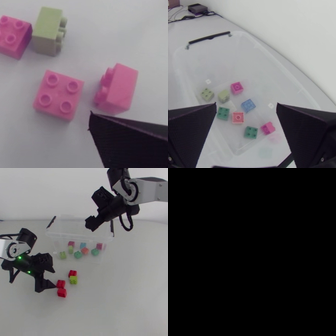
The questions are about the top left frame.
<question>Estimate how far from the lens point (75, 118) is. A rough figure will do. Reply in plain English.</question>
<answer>Seen from the camera, point (75, 118) lies at a depth of 14 cm.</answer>
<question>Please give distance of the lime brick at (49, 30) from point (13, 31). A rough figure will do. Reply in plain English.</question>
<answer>As the crow flies, the lime brick at (49, 30) to point (13, 31) is 4 cm.</answer>
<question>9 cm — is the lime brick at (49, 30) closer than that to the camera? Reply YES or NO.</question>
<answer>NO</answer>
